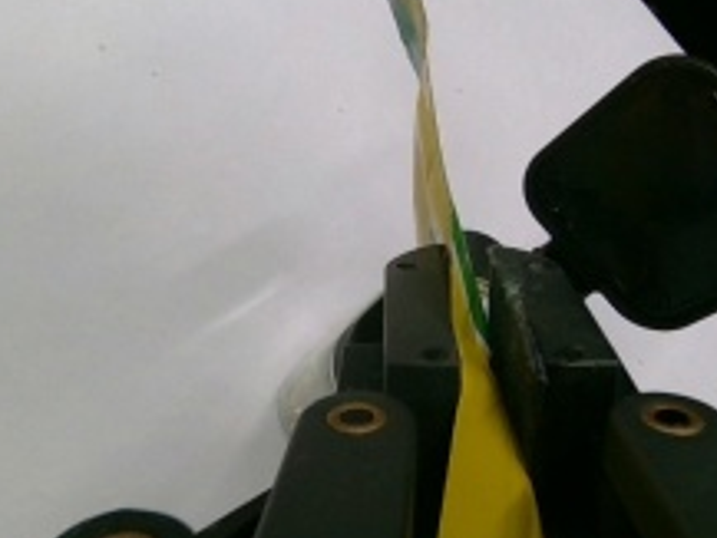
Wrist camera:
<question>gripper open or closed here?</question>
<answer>Nearly closed, gripping something thin</answer>
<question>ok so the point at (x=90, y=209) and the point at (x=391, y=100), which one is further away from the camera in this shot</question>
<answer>the point at (x=391, y=100)</answer>
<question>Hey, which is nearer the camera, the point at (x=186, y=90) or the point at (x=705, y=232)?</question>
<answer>the point at (x=705, y=232)</answer>
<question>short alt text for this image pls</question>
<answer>Black gripper holding yellow-green strip</answer>
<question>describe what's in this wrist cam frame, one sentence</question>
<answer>A black gripper holds a thin, flexible yellow and green item between its jaws over a plain whitish surface, with a clear rounded object partly hidden behind it.</answer>
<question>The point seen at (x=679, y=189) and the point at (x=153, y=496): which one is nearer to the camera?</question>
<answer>the point seen at (x=679, y=189)</answer>
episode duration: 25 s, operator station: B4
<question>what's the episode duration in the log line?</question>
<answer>25 s</answer>
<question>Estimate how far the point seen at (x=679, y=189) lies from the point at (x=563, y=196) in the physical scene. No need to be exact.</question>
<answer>approximately 4 cm</answer>
